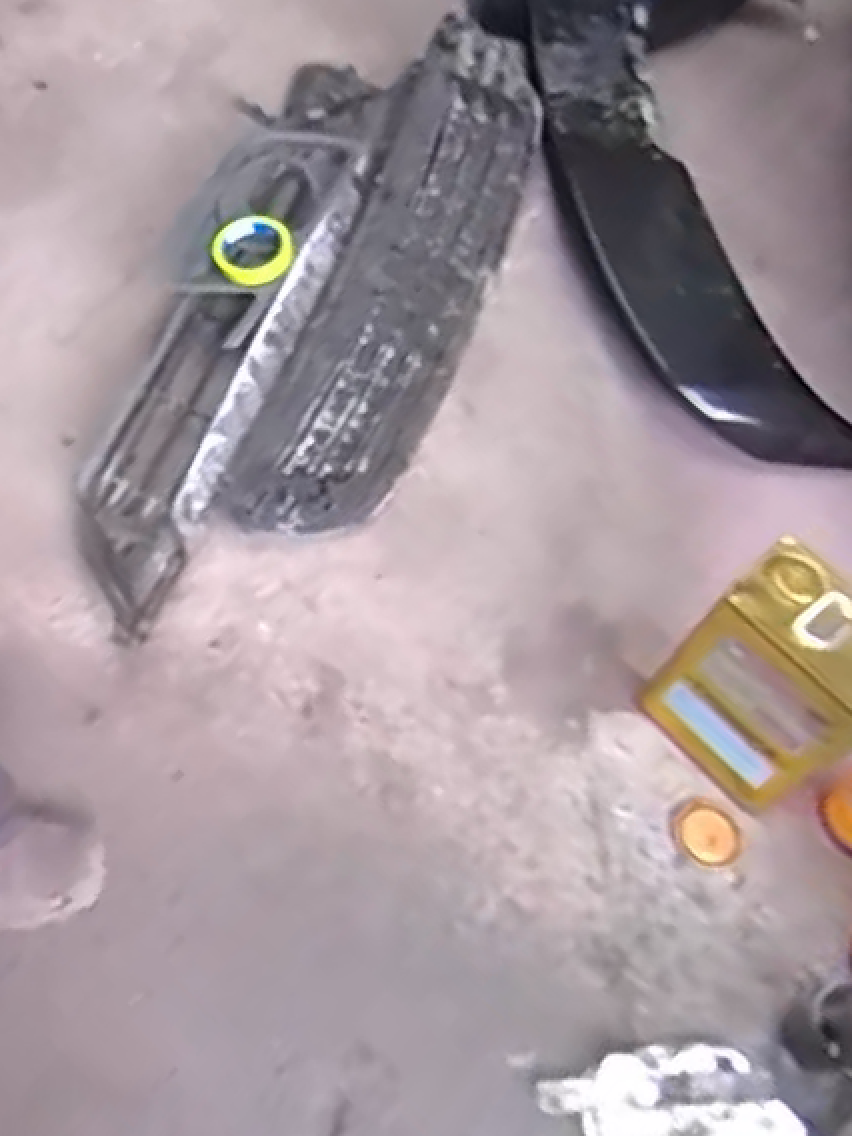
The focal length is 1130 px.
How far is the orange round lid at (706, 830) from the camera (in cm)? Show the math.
Endpoints: (668, 834), (744, 834)
True size ≈ 7.5 cm
Size in pixels = 744 - 668 = 76 px
Distance = focal length × true size / size in pixels = 1130 × 7.5 / 76 = 111.5 cm
